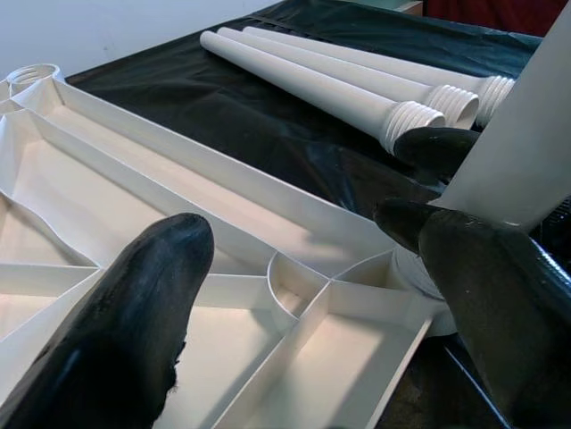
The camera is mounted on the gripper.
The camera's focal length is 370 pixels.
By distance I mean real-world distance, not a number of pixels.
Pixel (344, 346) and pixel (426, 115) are 8 in apart.
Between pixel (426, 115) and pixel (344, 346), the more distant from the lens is pixel (426, 115).
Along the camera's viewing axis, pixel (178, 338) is 3 in out.
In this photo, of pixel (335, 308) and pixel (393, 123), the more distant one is pixel (393, 123).
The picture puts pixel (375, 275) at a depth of 8 in.
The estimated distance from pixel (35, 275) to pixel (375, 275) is 8 in.
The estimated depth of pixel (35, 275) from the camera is 9 in.
